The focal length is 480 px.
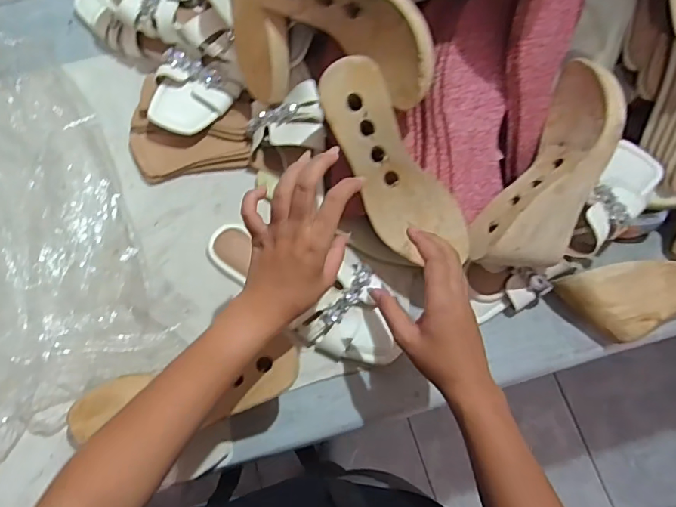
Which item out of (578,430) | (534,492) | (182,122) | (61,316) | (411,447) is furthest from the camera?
(578,430)

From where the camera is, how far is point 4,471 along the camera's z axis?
433 millimetres

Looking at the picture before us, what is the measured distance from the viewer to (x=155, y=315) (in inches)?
19.89

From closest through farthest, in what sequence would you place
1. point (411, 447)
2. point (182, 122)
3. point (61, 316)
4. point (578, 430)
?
point (61, 316), point (182, 122), point (411, 447), point (578, 430)

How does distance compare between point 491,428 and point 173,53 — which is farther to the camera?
point 173,53

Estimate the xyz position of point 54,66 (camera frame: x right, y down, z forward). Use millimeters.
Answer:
(-362, -239, 561)

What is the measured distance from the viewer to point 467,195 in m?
0.545

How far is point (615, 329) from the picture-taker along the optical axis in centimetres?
55.6

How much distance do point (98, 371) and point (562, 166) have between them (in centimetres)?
51.7

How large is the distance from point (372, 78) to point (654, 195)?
0.357 m

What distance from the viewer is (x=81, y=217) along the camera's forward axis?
53.6 centimetres

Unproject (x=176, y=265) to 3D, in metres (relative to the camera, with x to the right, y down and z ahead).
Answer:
(-0.192, 0.014, 0.537)

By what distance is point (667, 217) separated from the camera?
2.026 ft

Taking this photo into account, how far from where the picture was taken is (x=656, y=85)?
0.560 meters

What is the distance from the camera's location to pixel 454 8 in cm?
50.0

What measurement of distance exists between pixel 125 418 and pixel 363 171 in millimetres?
321

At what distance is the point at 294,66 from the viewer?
0.550m

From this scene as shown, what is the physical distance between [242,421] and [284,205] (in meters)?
0.257

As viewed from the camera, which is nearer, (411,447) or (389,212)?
(389,212)

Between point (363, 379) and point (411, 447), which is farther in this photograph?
point (411, 447)

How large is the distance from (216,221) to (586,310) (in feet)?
1.377

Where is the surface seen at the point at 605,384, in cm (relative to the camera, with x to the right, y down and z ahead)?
(66.6, 34.1, 136.5)

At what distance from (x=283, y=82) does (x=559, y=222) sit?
1.049 ft
